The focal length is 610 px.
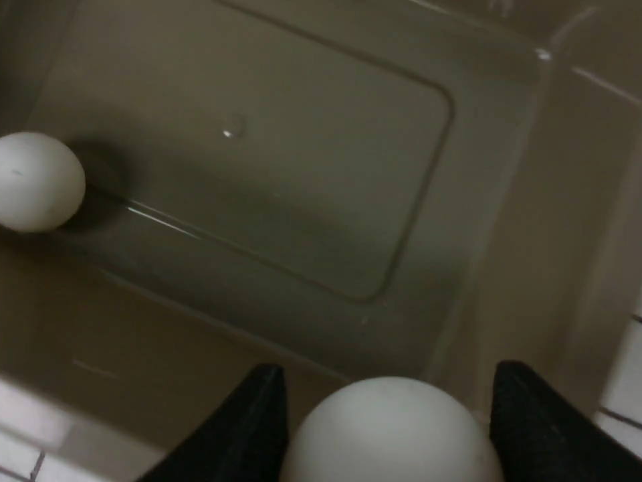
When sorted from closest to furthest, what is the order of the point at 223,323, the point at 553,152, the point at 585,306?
the point at 585,306 < the point at 553,152 < the point at 223,323

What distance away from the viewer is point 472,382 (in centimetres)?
21.8

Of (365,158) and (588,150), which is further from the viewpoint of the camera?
(365,158)

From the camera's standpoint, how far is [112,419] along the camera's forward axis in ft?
0.578

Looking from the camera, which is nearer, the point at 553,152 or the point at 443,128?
the point at 553,152

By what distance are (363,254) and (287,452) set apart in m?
0.160

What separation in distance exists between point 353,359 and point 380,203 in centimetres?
6.8

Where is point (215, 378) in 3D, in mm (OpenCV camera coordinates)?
(-37, 49, 218)

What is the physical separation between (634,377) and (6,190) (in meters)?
0.262

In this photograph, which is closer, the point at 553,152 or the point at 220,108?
the point at 553,152

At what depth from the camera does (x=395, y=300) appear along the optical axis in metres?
0.257

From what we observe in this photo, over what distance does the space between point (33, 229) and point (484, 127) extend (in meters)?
0.190

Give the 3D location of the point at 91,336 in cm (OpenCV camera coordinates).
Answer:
(-8.0, 3.3, 21.8)

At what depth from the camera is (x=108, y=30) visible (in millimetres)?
287

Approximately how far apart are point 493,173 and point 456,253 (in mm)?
38

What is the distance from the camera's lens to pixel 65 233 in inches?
10.76

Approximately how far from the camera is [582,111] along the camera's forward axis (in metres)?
0.217

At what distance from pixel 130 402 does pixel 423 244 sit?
13.2cm

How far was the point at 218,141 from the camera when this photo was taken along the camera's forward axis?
0.274 meters

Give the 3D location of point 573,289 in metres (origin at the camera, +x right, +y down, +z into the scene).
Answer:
(0.074, 0.014, 0.172)

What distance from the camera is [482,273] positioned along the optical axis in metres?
0.253

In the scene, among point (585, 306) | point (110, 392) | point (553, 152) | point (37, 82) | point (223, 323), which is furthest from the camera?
point (37, 82)

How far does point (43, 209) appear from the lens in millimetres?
246
